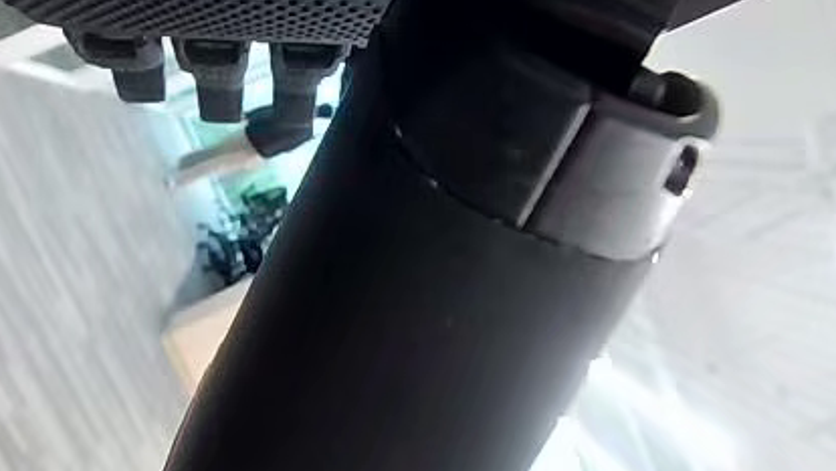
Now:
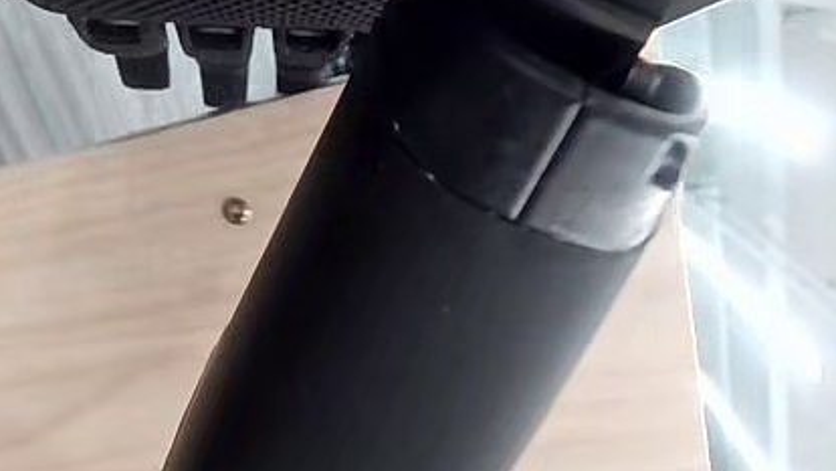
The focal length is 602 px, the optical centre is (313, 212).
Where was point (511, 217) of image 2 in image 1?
moved
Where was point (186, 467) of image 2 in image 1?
on the gripper
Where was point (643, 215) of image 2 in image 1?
on the gripper
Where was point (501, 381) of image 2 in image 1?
on the gripper
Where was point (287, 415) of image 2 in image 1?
on the gripper
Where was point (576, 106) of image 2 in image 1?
on the gripper
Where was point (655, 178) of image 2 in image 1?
on the gripper
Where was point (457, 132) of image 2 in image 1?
on the gripper
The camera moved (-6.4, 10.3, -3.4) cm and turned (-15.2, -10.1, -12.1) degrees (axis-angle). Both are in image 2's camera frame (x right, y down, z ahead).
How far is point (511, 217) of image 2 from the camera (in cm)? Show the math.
Match in image 1: it moved, so can't triangulate
Estimated depth ≈ 6.2 cm
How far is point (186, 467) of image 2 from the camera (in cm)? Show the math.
Match in image 1: it moves with the camera, so can't triangulate
Estimated depth ≈ 7.9 cm
